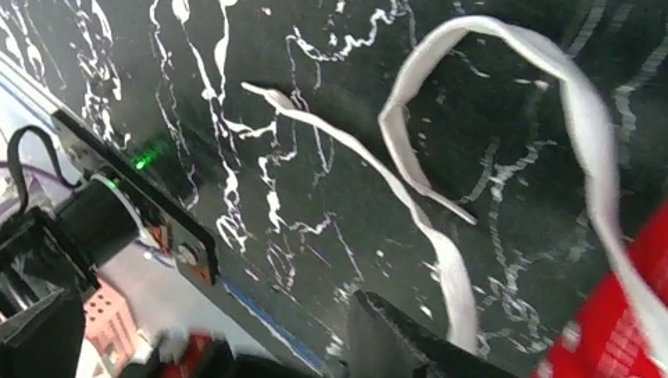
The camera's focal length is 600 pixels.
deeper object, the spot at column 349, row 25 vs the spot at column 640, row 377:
the spot at column 349, row 25
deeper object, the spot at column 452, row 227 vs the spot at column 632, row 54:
the spot at column 452, row 227
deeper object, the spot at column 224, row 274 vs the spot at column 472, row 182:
the spot at column 224, row 274
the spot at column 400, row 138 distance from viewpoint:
226 millimetres
